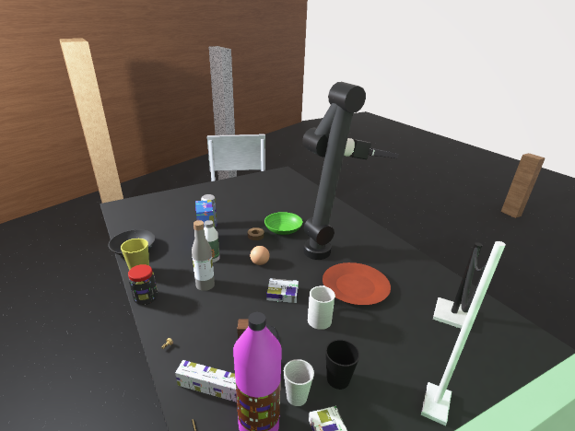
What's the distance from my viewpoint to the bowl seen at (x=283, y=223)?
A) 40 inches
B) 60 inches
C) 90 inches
B)
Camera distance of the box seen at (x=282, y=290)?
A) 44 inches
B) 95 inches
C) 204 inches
A)
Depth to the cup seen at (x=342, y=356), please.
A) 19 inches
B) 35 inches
B)
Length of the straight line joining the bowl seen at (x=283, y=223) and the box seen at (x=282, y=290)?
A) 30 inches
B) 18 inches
B)
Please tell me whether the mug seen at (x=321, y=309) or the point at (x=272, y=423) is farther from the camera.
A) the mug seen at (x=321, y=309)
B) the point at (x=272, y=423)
A)
